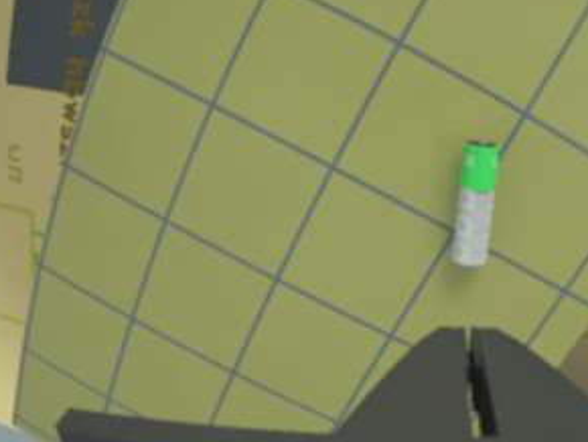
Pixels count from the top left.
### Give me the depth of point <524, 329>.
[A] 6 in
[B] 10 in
[B]

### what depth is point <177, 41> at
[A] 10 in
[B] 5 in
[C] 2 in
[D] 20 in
[A]

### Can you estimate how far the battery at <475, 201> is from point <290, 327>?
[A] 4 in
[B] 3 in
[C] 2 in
[A]

